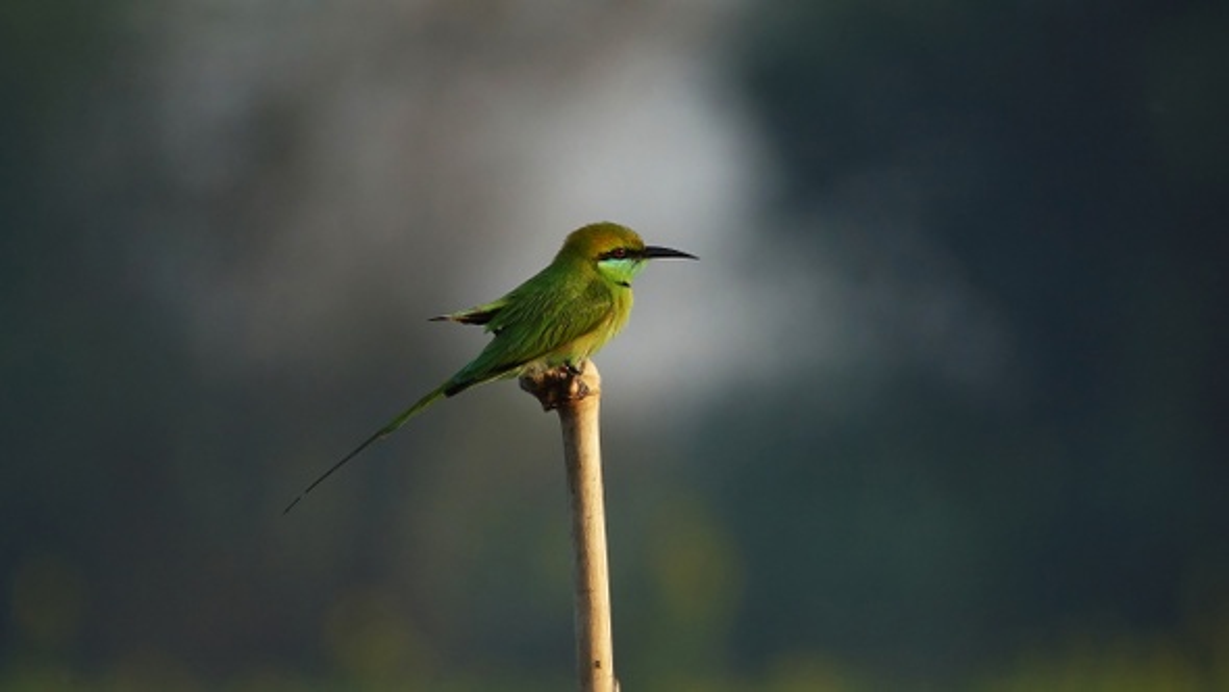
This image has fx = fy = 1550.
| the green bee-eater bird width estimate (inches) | 2 |
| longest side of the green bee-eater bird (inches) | 8 |
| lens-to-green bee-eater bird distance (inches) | 27 |
